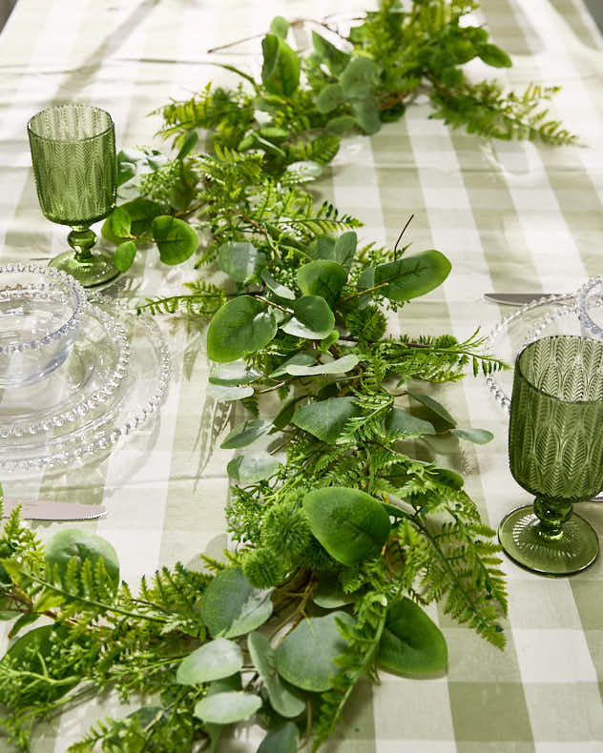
Order the silver knife at (x=520, y=297) and the goblet foot at (x=545, y=548) by distance to the camera: which is closest?
(A) the silver knife
(B) the goblet foot
B
What distance is the textured green glass at (x=75, y=182) from the camera at?
(A) 18 ft
(B) 4 ft
(C) 37 ft
(D) 9 ft
B
Camera-wise, the spot at pixel (x=597, y=205) or the light green leaf at (x=347, y=522), which is closer?
(A) the spot at pixel (x=597, y=205)
(B) the light green leaf at (x=347, y=522)
B
nearer the camera? the spot at pixel (x=324, y=162) or the spot at pixel (x=84, y=382)
(A) the spot at pixel (x=324, y=162)
(B) the spot at pixel (x=84, y=382)
B
Has the spot at pixel (x=309, y=99) got more than 10 ft of space between it and the camera?
(A) Yes
(B) No
B
